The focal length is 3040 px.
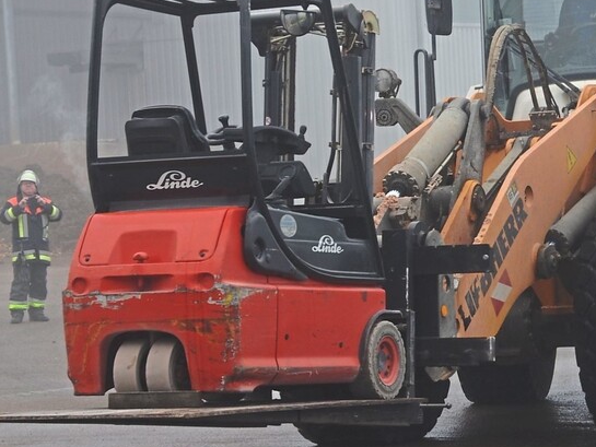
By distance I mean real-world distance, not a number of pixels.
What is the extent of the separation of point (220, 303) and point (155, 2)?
274cm

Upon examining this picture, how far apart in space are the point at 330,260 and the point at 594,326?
1.92 metres

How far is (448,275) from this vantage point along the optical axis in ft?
47.5

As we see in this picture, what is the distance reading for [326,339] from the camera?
13.3m

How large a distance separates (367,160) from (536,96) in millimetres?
3673

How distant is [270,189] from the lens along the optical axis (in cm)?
1379

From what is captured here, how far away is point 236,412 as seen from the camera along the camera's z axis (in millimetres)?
12323

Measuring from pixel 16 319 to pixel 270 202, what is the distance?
2233 centimetres

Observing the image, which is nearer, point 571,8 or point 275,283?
point 275,283

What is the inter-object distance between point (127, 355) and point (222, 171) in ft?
3.00

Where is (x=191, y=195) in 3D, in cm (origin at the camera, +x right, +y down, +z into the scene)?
(-46, -12, 1334)

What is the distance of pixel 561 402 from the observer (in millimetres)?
20477

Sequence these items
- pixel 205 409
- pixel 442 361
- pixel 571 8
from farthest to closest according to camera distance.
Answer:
pixel 571 8, pixel 442 361, pixel 205 409

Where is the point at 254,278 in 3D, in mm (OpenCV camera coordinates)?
(-183, 229, 12752)

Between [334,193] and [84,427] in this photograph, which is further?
[84,427]

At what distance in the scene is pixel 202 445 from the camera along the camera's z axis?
17.7 m

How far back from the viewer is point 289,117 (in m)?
15.5

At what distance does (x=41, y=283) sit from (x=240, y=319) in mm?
23566

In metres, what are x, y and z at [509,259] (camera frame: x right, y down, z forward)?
(1.05, 0.18, 15.10)

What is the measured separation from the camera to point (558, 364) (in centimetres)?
2615

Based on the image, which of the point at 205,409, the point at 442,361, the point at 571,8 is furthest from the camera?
the point at 571,8

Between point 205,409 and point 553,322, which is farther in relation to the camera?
point 553,322

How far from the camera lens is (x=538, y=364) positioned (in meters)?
20.3
